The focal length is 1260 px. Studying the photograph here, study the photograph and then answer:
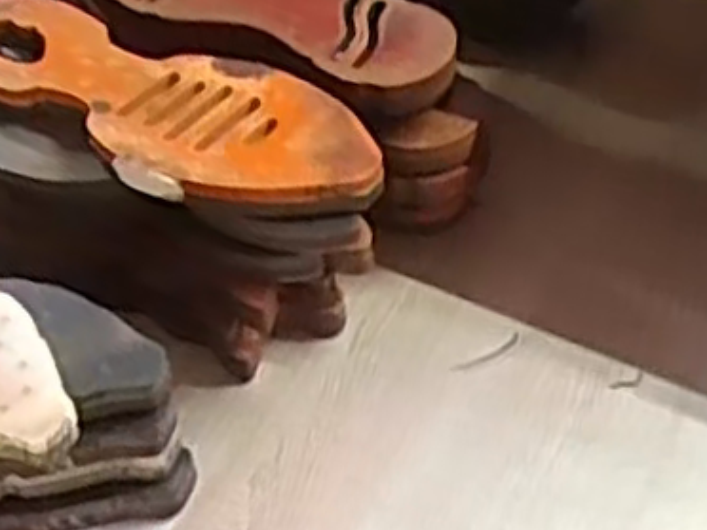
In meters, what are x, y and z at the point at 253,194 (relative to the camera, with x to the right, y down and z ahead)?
(-0.052, -0.037, 0.660)

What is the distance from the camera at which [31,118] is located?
0.744 meters

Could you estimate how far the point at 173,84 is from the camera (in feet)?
2.375

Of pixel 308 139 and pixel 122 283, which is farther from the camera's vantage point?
pixel 122 283

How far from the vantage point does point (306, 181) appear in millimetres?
655

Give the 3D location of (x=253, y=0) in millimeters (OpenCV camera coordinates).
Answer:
(-62, -163, 779)

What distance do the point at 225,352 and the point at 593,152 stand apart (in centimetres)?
28.7

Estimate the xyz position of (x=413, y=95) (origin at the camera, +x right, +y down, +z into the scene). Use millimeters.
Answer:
(34, -97, 722)

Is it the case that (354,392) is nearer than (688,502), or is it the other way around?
(688,502)

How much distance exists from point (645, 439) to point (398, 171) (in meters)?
0.215

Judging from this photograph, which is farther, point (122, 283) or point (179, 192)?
point (122, 283)

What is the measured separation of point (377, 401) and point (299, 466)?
6.3cm

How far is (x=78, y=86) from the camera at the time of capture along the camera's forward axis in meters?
0.733

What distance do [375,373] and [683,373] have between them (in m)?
0.181

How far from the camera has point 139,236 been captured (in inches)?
28.20

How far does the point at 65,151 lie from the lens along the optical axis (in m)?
0.723

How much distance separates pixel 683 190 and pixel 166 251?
1.140 feet

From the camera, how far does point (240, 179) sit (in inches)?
26.08

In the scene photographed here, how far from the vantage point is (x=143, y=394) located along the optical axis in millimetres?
637

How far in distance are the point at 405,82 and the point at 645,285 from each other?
0.208 m

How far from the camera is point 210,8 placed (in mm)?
767
